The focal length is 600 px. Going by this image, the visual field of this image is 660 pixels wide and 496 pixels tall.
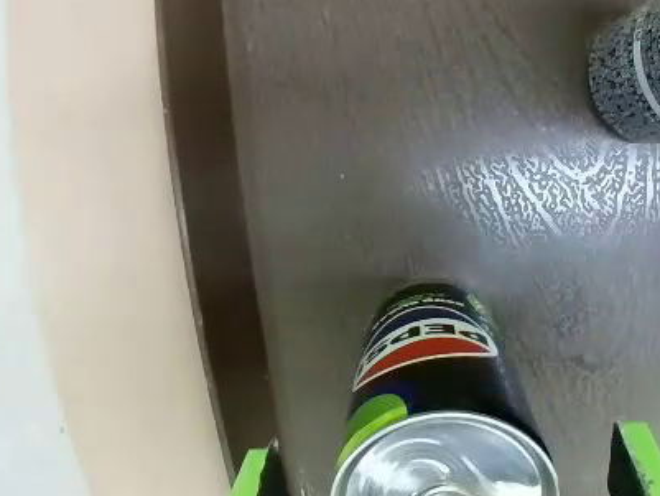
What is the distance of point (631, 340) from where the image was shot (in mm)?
225

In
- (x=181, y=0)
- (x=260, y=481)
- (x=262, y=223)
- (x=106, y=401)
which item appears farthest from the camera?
(x=106, y=401)

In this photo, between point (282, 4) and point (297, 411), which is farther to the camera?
point (297, 411)

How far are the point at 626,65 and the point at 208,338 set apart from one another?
0.570 ft

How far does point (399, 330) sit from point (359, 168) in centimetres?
7.3

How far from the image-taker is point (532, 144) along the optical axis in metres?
0.22

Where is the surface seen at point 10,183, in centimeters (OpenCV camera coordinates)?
(-14.8, -3.0, 24.8)

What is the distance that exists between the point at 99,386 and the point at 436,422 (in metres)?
0.20

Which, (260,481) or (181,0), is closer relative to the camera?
(260,481)

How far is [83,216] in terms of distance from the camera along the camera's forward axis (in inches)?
9.70

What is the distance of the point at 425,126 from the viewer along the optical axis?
0.22m

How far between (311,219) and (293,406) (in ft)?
0.26

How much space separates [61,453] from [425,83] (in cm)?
24.6

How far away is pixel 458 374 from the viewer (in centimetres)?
13.6

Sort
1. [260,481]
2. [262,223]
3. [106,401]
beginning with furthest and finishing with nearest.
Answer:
1. [106,401]
2. [262,223]
3. [260,481]

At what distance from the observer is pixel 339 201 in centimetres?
22.9

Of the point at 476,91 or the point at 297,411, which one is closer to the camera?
the point at 476,91

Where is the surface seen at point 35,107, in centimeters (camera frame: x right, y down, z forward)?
(-13.3, -6.2, 24.1)

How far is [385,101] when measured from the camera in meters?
0.22

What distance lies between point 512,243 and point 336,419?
0.10 meters

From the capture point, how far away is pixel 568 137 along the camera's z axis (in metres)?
0.21

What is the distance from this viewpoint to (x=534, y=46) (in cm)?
21.0

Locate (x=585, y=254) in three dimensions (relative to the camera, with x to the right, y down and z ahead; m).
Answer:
(0.101, 0.002, 0.222)
